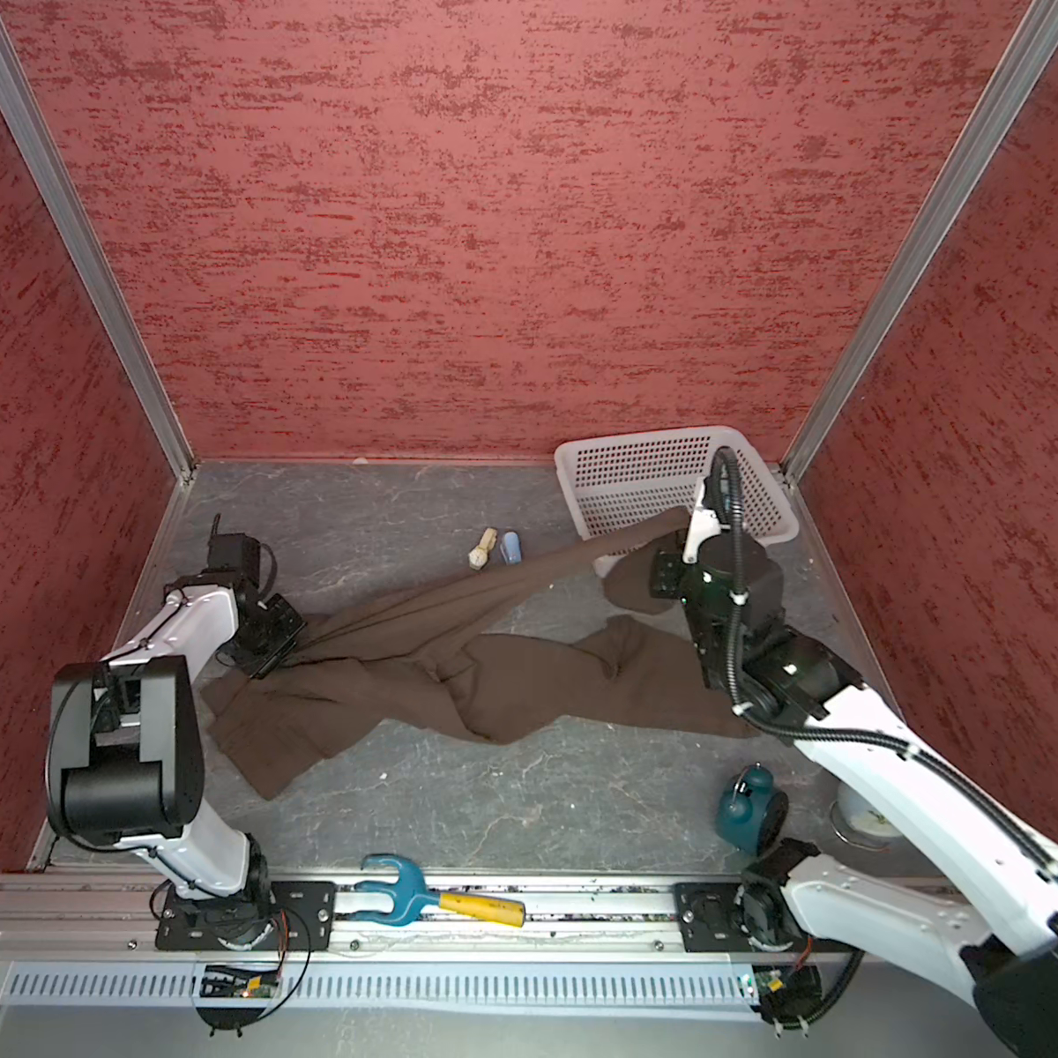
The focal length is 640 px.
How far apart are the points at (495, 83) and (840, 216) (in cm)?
52.5
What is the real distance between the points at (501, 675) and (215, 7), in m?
0.892
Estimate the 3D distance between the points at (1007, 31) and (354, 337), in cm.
91.0
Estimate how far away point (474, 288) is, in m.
0.983
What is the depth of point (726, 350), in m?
1.074
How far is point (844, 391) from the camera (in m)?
1.117
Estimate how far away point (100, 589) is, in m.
1.012
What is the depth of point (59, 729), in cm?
46.5
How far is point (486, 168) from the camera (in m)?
0.843
